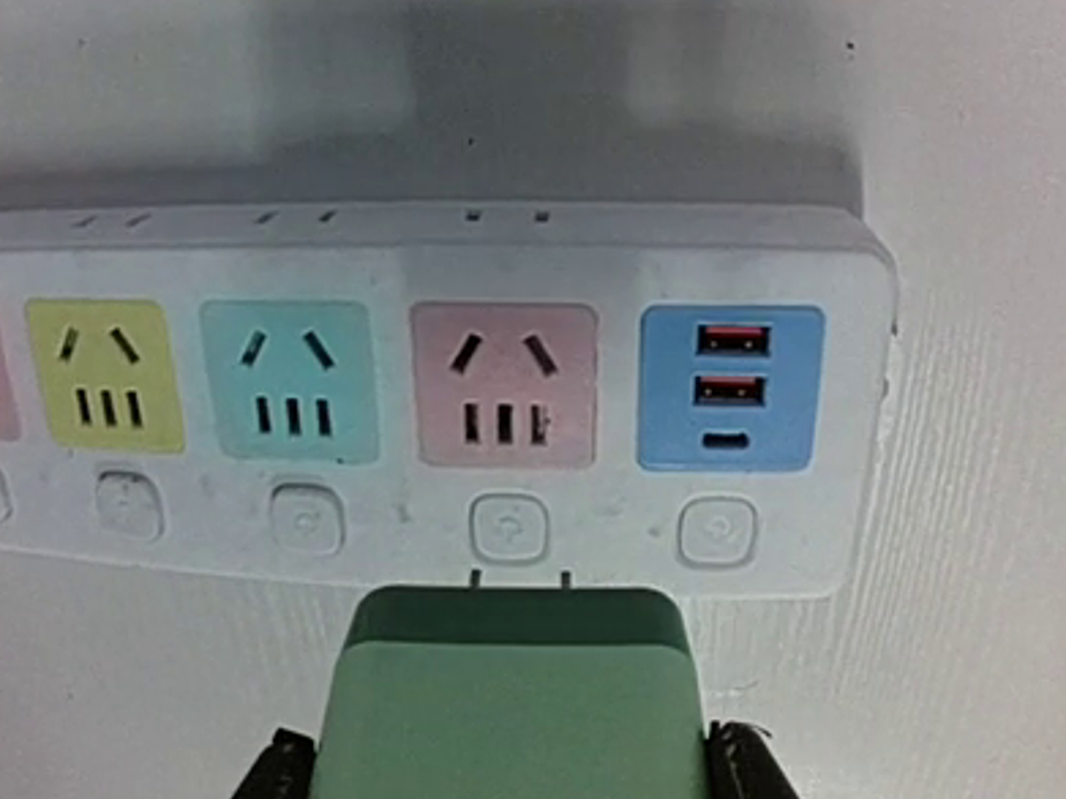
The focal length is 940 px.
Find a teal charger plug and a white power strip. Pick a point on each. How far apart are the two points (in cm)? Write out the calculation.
Teal charger plug: at (511, 775), depth ≈ 8.1 cm
White power strip: at (391, 391), depth ≈ 17.7 cm
Offset in the image plane ≈ 3.6 cm
Depth offset = 17.7 - 8.1 = 9.6 cm
Straight-line distance = sqrt(offset in the image plane^2 + depth offset^2) = sqrt(3.6^2 + 9.6^2) = 10.3 cm
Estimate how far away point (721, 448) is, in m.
0.175
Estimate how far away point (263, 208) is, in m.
0.191
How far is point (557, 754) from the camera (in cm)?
8.4
